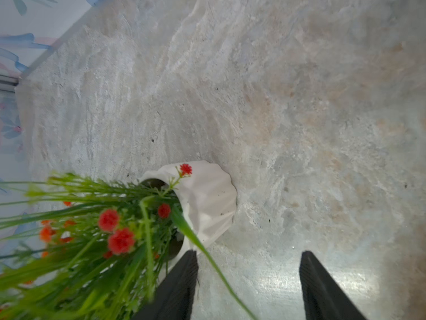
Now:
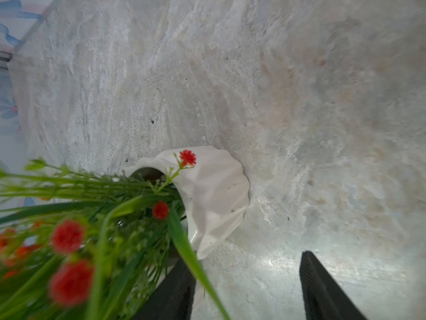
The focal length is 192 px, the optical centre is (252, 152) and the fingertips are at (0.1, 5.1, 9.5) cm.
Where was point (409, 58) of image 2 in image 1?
[353, 92]
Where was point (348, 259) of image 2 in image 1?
[318, 253]
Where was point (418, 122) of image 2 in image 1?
[363, 139]
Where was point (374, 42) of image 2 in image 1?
[327, 79]
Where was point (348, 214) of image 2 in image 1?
[316, 214]
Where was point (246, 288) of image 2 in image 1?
[235, 286]
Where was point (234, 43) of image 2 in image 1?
[222, 77]
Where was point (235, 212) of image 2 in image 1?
[224, 215]
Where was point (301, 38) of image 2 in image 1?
[275, 75]
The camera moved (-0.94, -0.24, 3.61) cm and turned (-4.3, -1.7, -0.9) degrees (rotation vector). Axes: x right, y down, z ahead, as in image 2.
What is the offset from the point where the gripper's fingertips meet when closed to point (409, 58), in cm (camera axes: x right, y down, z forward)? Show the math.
Same point in image 1: (353, 92)
Lens distortion: small
Without the rotation = (353, 92) rotated by (4.3, 1.7, 0.9) degrees = (364, 76)
Disparity in x = 364 − 409 = -45 px
Pixels from centre = 364 − 252 = 112 px
Depth = (focal length × move right − pixels from centre × move ahead) ÷ disparity = (192 × (-0.94) − 112 × 3.61) ÷ (-45) = (-180.48 − 404.32) ÷ (-45) = -584.8 ÷ (-45) = 13.0 cm
Right of the camera ≈ 10.7 cm
Down from the camera ≈ -5.9 cm
Offset = (right, down, depth) − fingertips = (10.7, -5.9, 13.0) − (0.1, 5.1, 9.5) = (10.6, -11.0, 3.5) cm
Would the fingertips close on that exact spot? no
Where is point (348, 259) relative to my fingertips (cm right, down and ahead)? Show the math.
Same point in image 1: (318, 253)
Lens distortion: small
Without the rotation = (318, 253) rotated by (4.3, 1.7, 0.9) degrees = (320, 237)
Disparity in x = 320 − 348 = -28 px
Pixels from centre = 320 − 252 = 68 px
Depth = (focal length × move right − pixels from centre × move ahead) ÷ disparity = (192 × (-0.94) − 68 × 3.61) ÷ (-28) = (-180.48 − 245.48) ÷ (-28) = -425.96 ÷ (-28) = 15.2 cm
Right of the camera ≈ 7.6 cm
Down from the camera ≈ 7.9 cm
Offset = (right, down, depth) − fingertips = (7.6, 7.9, 15.2) − (0.1, 5.1, 9.5) = (7.5, 2.8, 5.7) cm
Would the fingertips close on that exact spot? no
